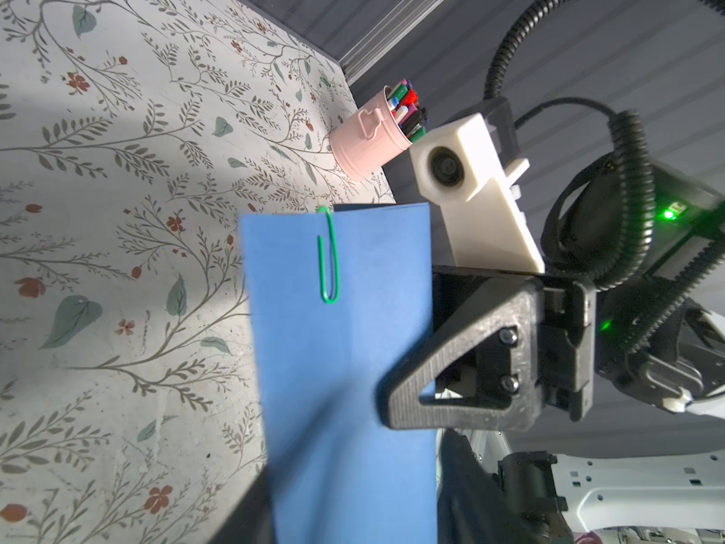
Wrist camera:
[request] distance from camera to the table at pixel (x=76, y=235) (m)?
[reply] approx. 0.201 metres
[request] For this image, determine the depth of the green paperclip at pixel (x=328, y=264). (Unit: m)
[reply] approx. 0.080 metres
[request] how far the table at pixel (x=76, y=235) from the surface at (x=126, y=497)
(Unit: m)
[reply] approx. 0.154 metres
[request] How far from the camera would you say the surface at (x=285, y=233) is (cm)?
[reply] approx. 7.1 centimetres
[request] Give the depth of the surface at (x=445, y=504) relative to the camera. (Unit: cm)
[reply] approx. 8.4 centimetres
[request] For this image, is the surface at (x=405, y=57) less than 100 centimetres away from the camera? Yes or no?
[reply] yes
